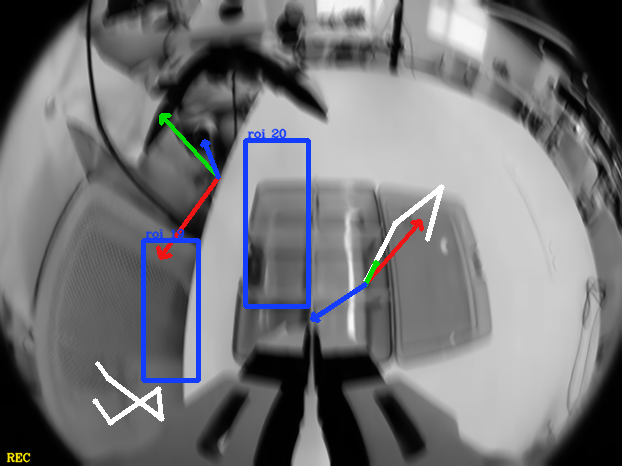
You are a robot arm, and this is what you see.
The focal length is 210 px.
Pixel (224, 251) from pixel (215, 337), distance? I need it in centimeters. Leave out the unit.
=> 9.6
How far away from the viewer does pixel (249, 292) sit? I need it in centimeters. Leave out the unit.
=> 14.5
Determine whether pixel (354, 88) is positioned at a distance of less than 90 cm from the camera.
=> yes
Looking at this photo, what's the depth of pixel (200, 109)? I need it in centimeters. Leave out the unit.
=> 68.8
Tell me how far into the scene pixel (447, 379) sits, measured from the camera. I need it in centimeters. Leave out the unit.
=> 13.8
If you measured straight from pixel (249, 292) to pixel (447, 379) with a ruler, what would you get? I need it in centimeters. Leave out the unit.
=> 21.3
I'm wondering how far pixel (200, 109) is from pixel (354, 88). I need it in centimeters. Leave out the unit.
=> 69.1
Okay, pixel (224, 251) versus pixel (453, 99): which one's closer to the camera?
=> pixel (224, 251)
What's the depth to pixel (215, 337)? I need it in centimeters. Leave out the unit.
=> 17.3
